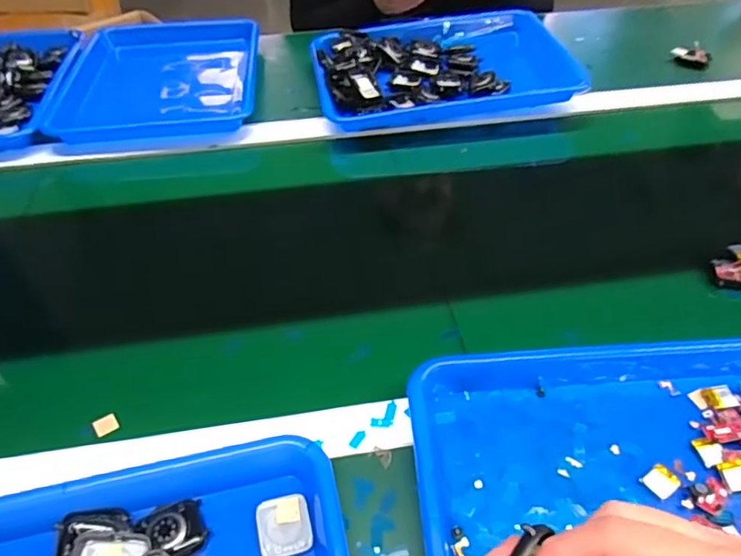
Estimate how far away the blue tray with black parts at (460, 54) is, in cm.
77.5
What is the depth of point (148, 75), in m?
0.77
